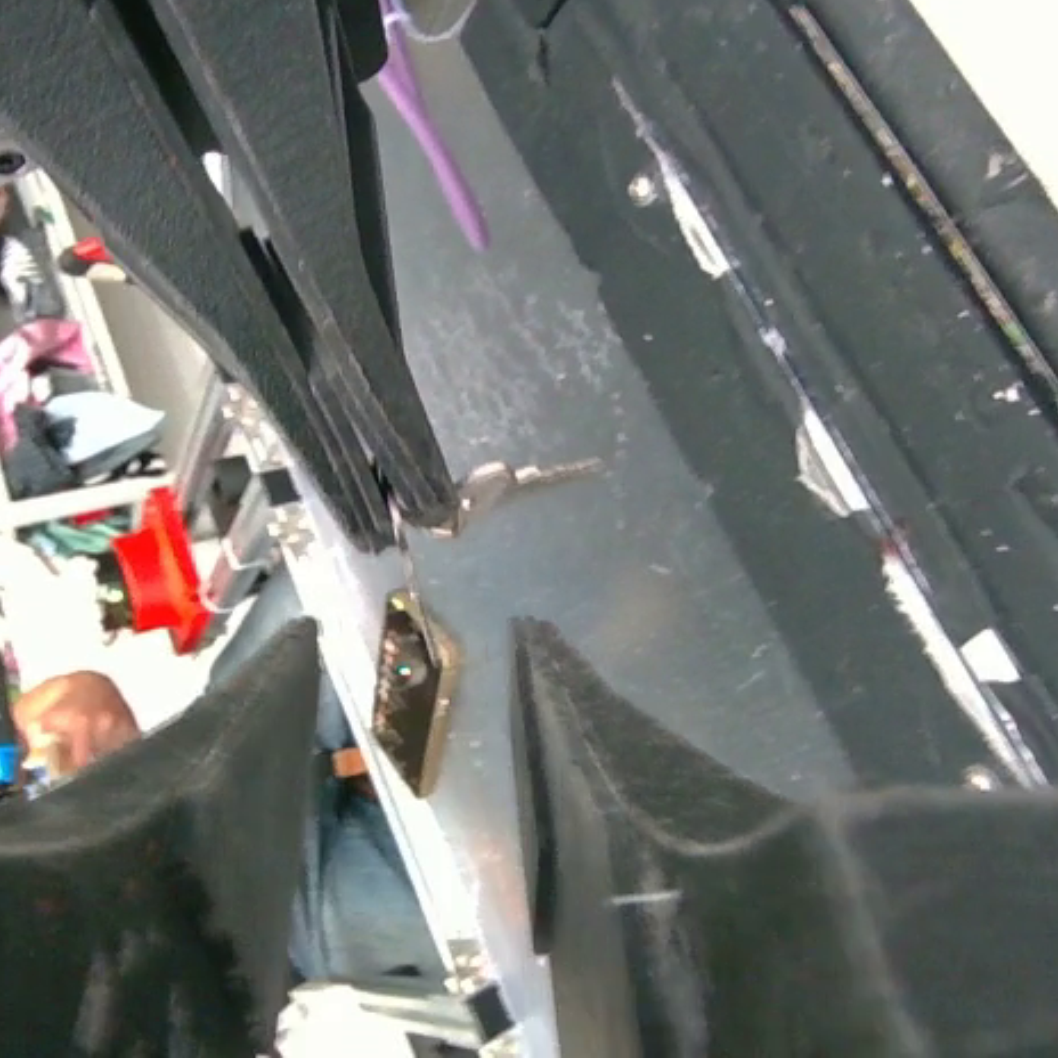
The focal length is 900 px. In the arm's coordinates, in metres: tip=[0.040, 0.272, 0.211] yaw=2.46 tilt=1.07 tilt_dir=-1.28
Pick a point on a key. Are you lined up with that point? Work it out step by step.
Key: at (493, 482)
Spot straight below the gripper: (1031, 440)
Error right in the picture ≈ -0.006 m
Error up in the picture ≈ 0.021 m (measured parallel to the ground, though from here the point appears below the landing spot)
Picture right, in the arm's axes = (cos(yaw), sin(yaw)) = (cos(2.46), sin(2.46)) = (-0.777, 0.630)
Picture up, in the arm's axes = (-sin(yaw), cos(yaw)) = (-0.630, -0.777)
Move = error right × picture right + error up × picture up = -0.006 × (-0.777, 0.630) + 0.021 × (-0.630, -0.777) = (-0.009, -0.020) m
Target = tip + move = (0.040, 0.272) + (-0.009, -0.020) = (0.031, 0.252) m
Distance to move = √((-0.009)² + (-0.020)²) = 0.022 m
Lined up (within 0.02 m)? 0.022 ≥ 0.02, so no
